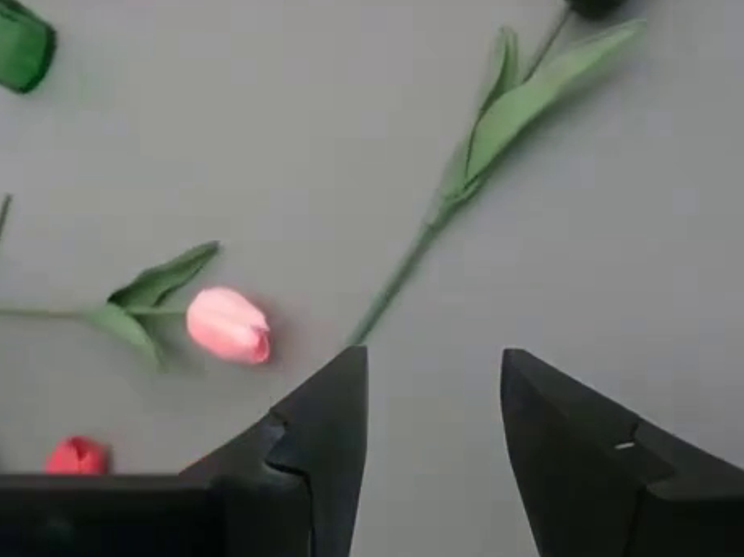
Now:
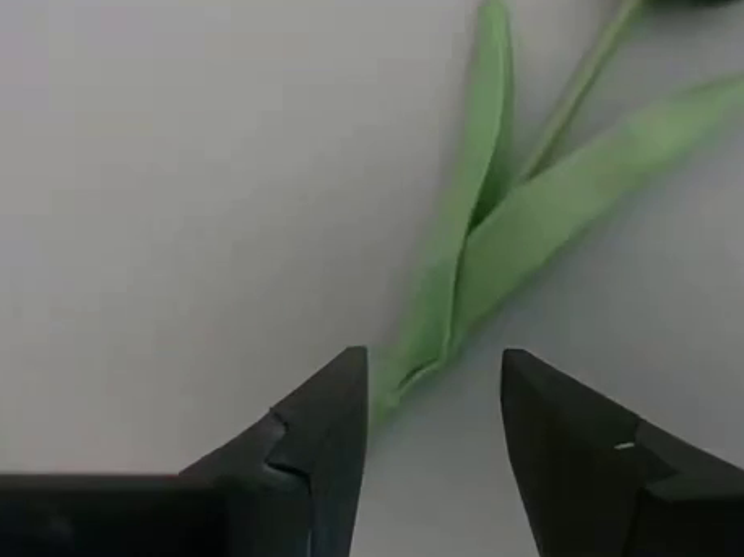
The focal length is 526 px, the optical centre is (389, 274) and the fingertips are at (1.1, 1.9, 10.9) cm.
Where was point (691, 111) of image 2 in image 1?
[590, 53]
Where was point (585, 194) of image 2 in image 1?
[534, 91]
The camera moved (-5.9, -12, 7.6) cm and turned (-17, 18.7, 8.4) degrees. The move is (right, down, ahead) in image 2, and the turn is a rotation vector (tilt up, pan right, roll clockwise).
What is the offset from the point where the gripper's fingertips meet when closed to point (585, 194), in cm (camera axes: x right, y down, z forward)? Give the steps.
Match in image 1: (534, 91)
Lens distortion: small
With the camera's turn undone = (534, 91) rotated by (17, -18.7, -8.4) degrees = (323, -112)
Parallax in y = -112 - 194 = -306 px
Pixels from centre = -112 - 274 = -386 px
Depth = (focal length * move down - pixels from centre * move ahead) / parallax = (526 * (-12) - (-386) * 7.6) / (-306) = (-6312 - (-2933.6)) / (-306) = -3378.4 / (-306) = 11.0 cm
Right of the camera = (x - centre x) * depth / focal length = (585 - 389) * 11.0 / 526 = 4.1 cm
Down from the camera = (y - centre y) * depth / focal length = (194 - 274) * 11.0 / 526 = -1.7 cm
From the fingertips = (right, down, depth) - fingertips = (4.1, -1.7, 11.0) - (1.1, 1.9, 10.9) = (3.0, -3.6, 0.1) cm
Between the fingers? no
